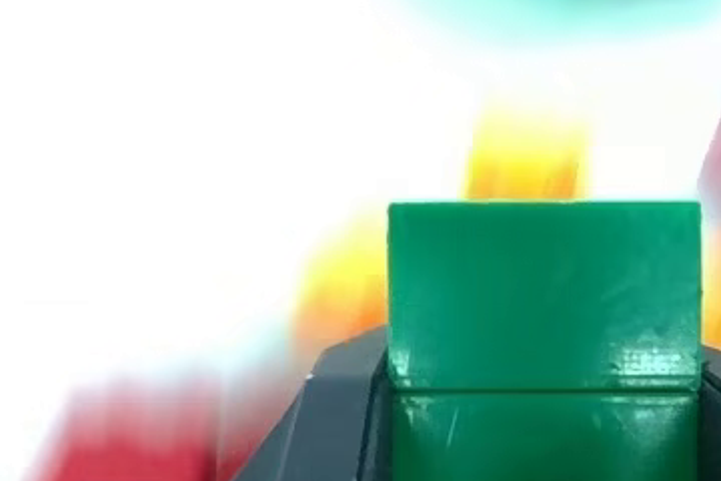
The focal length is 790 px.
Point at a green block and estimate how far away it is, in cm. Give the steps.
Location: (509, 295)
Edge pixels: (389, 297), (699, 297)
Apparent size = 699 - 389 = 310 px
True size ~ 3.2 cm
Depth = focal length * true size / apparent size = 790 * 3.2 / 310 = 8.2 cm
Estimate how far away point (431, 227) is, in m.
0.084
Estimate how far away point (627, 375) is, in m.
0.081
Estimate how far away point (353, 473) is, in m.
0.066
